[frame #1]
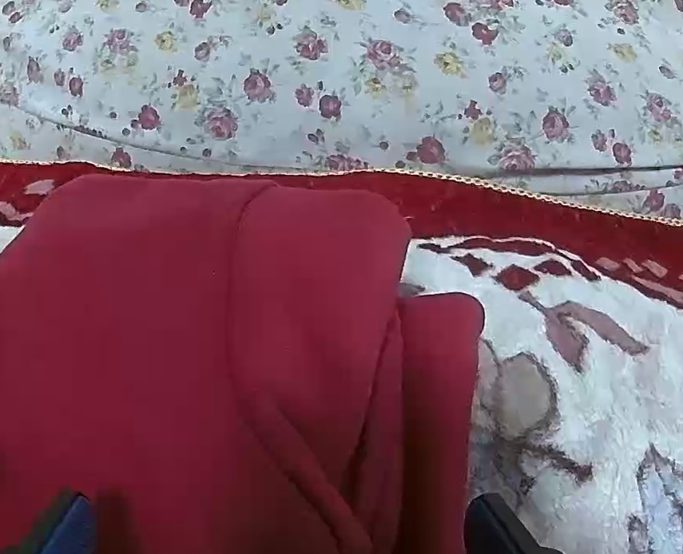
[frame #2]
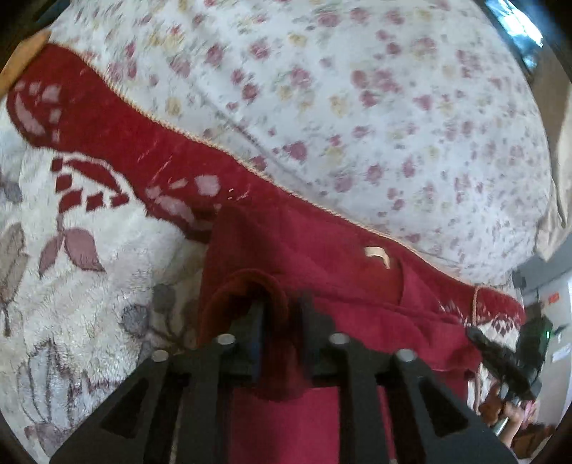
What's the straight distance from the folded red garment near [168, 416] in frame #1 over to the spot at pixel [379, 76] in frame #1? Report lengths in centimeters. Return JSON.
{"estimate_cm": 36}

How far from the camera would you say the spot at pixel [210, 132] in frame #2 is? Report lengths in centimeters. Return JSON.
{"estimate_cm": 24}

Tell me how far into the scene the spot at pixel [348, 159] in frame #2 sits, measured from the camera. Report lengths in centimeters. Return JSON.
{"estimate_cm": 27}

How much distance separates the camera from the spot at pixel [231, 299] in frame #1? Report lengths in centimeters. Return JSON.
{"estimate_cm": 15}

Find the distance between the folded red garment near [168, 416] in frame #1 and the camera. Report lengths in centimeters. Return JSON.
{"estimate_cm": 12}

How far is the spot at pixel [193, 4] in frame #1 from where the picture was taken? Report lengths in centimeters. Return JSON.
{"estimate_cm": 41}

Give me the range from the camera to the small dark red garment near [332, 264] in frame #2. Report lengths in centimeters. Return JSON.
{"estimate_cm": 23}

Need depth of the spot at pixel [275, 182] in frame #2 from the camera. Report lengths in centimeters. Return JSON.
{"estimate_cm": 29}

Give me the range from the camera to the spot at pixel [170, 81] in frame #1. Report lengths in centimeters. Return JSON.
{"estimate_cm": 42}

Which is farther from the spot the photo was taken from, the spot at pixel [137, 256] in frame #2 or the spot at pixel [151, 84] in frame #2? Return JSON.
{"estimate": "spot at pixel [151, 84] in frame #2"}

